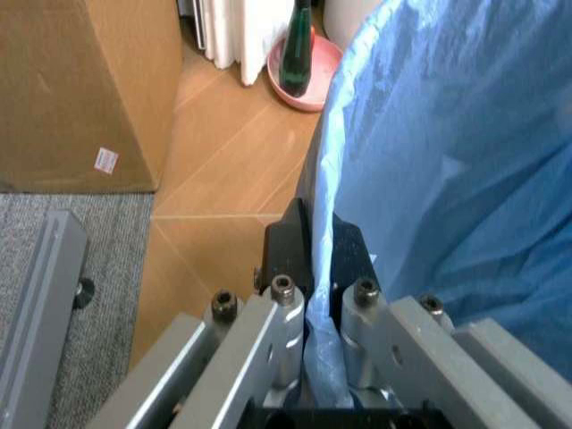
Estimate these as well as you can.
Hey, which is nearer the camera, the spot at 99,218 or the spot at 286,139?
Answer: spot at 99,218
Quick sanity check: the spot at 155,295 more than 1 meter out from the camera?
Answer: No.
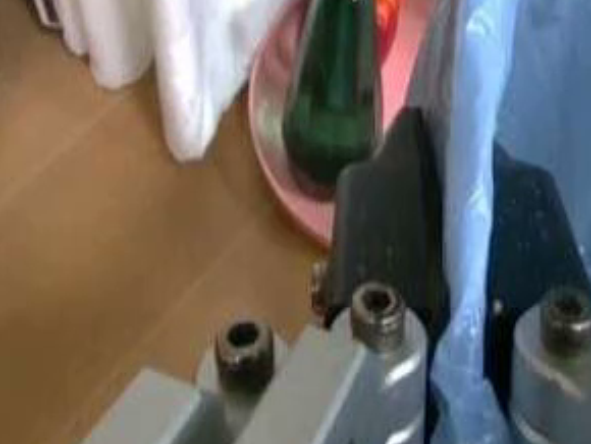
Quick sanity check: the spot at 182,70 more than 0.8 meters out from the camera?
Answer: No.
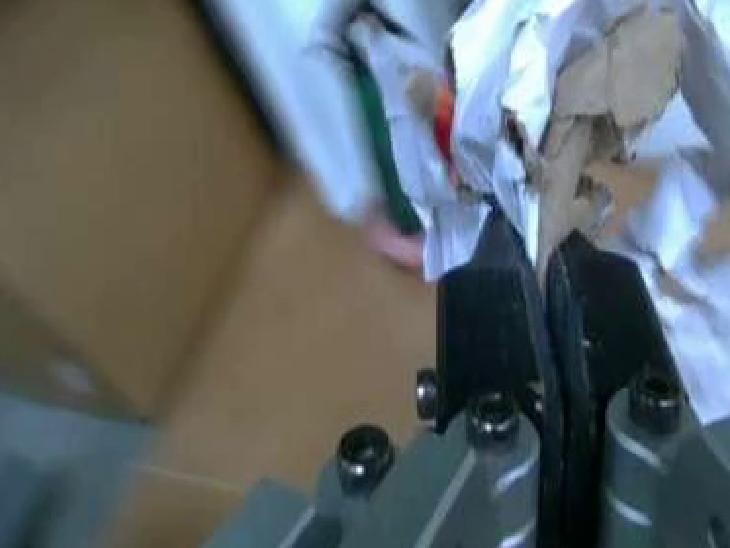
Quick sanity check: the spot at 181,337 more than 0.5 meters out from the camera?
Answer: Yes.
